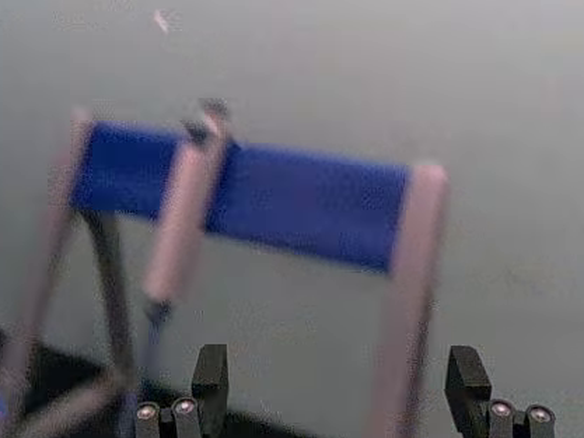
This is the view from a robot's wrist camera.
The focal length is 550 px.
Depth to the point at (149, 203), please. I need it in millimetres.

406mm, roughly.

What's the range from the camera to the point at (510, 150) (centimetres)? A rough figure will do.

Roughly 42cm.

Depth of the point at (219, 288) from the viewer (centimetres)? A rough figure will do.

54cm.

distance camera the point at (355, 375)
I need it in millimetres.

The depth is 499mm.

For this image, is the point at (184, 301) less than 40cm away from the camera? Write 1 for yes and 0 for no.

0

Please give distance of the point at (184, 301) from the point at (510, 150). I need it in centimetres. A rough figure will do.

It comes to 34cm.

